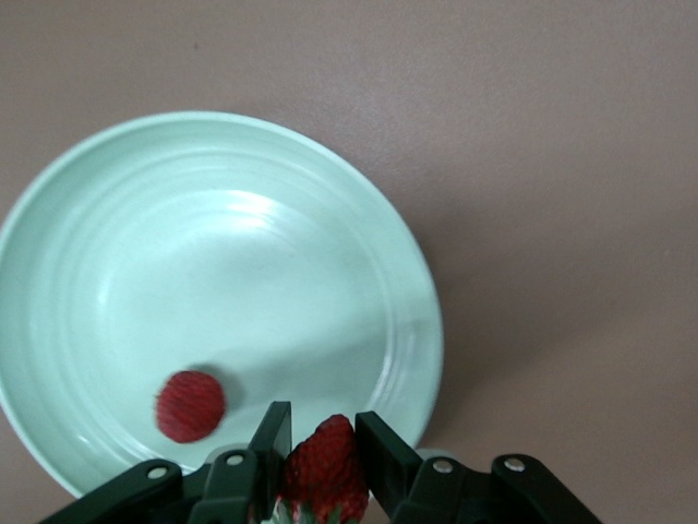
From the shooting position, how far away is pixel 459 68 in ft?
0.61

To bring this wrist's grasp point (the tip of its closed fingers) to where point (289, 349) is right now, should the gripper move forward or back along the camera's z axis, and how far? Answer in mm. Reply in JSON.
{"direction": "forward", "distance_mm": 38}

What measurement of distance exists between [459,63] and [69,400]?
0.781 ft

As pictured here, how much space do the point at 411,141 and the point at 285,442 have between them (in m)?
0.14

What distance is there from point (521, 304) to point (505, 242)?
31mm

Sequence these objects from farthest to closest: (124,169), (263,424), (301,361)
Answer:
1. (301,361)
2. (124,169)
3. (263,424)

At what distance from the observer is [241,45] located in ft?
0.61

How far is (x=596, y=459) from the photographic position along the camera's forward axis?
21.4 cm

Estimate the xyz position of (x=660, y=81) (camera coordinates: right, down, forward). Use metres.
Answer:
(0.135, -0.081, 0.184)

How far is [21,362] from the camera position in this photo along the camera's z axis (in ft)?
0.63

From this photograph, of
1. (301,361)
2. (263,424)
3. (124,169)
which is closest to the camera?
(263,424)

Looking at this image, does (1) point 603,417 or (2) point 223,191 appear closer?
(2) point 223,191

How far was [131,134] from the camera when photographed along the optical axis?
0.17m

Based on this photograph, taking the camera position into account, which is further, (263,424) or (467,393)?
(467,393)

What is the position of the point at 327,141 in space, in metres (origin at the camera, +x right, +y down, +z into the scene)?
(-0.011, -0.057, 0.191)

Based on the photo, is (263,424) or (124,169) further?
(124,169)

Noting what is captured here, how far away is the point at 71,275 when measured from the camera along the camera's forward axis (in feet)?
0.63

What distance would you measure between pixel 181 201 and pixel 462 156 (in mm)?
129

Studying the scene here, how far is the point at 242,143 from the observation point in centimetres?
17.6

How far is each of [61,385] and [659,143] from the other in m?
0.30

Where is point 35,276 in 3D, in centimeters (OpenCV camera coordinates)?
(-14.2, 0.4, 18.7)

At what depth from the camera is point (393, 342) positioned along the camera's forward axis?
0.20m

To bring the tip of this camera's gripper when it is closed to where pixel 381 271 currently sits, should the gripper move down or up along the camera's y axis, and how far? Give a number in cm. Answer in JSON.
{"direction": "up", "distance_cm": 6.0}

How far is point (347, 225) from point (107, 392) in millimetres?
142

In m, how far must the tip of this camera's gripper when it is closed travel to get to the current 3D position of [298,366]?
0.04

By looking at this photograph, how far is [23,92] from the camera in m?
0.19

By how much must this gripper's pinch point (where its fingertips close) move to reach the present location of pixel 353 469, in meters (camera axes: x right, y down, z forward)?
(0.011, 0.002, -0.032)
